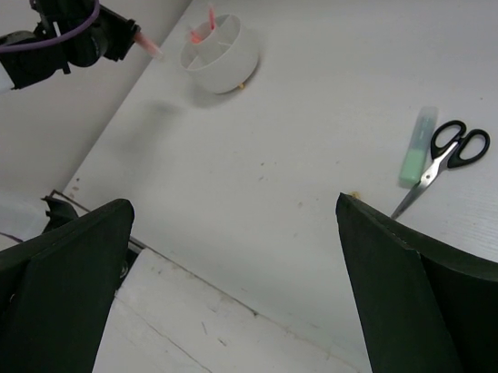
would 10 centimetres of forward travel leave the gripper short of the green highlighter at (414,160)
Yes.

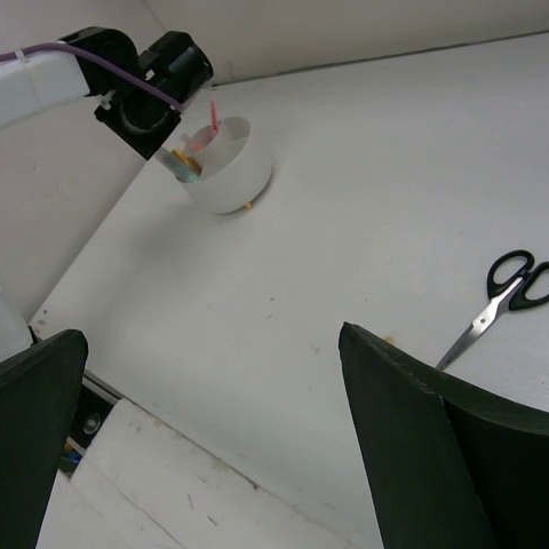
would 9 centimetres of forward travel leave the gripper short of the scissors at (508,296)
Yes.

